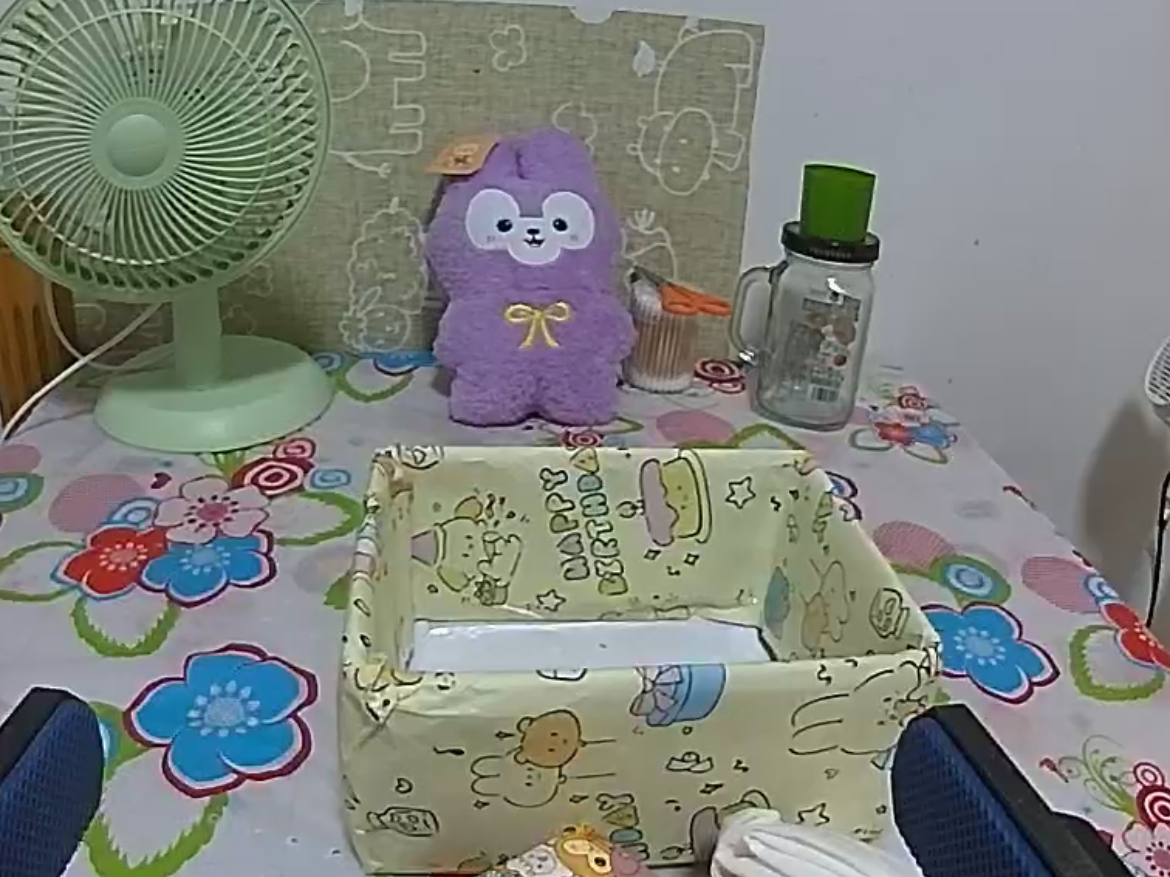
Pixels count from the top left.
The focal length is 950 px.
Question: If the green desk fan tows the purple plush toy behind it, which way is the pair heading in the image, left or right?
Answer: Left

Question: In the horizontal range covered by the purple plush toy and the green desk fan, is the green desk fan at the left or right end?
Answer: Left

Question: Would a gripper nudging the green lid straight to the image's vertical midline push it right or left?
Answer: Left

